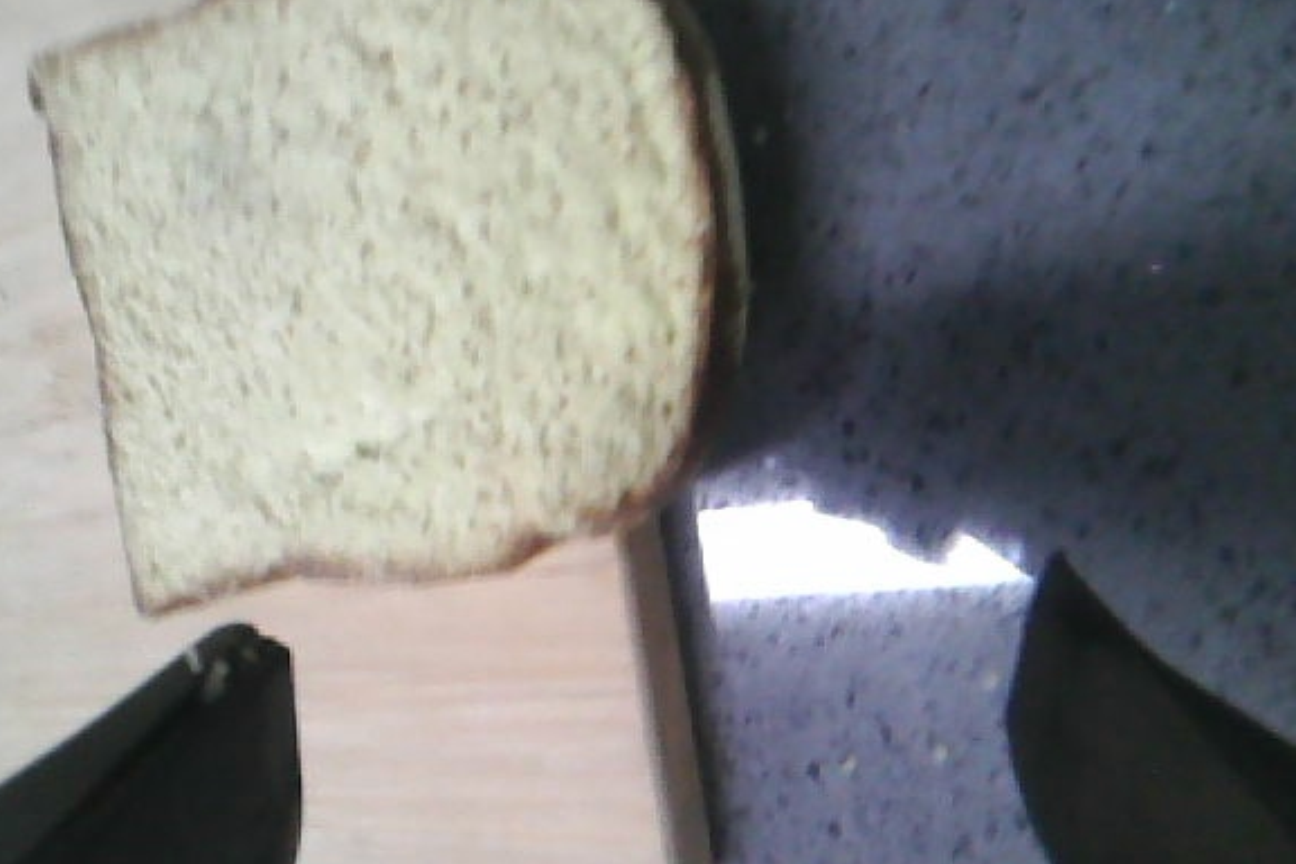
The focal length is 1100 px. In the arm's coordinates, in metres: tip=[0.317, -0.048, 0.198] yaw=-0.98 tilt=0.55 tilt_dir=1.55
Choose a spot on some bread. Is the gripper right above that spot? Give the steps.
Bread: at (398, 196)
Going straight down, the gripper lands at: (878, 545)
Offset right in the image ~ -0.075 m
Offset up in the image ~ 0.064 m
Image right, in the arm's axes = (cos(yaw), sin(yaw)) = (cos(-0.98), sin(-0.98)) = (0.557, -0.830)
Image up, in the arm's axes = (-sin(yaw), cos(yaw)) = (0.830, 0.557)
Move = offset right * image right + offset up * image up = -0.075 * (0.557, -0.830) + 0.064 * (0.830, 0.557) = (0.011, 0.098) m
Goal = tip + move = (0.317, -0.048) + (0.011, 0.098) = (0.328, 0.050) m
Distance to move = sqrt(0.011**2 + 0.098**2) = 0.099 m
Lined up (within 0.02 m)? 0.099 >= 0.02, so no
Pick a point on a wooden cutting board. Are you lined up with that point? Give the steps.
Wooden cutting board: at (499, 732)
Going straight down, the gripper lands at: (878, 545)
Offset right in the image ~ -0.072 m
Offset up in the image ~ -0.039 m
Image right, in the arm's axes = (cos(yaw), sin(yaw)) = (cos(-0.98), sin(-0.98)) = (0.557, -0.830)
Image up, in the arm's axes = (-sin(yaw), cos(yaw)) = (0.830, 0.557)
Move = offset right * image right + offset up * image up = -0.072 * (0.557, -0.830) + (-0.039) * (0.830, 0.557) = (-0.072, 0.038) m
Goal = tip + move = (0.317, -0.048) + (-0.072, 0.038) = (0.245, -0.010) m
Distance to move = sqrt((-0.072)**2 + 0.038**2) = 0.081 m
Lined up (within 0.02 m)? 0.081 >= 0.02, so no
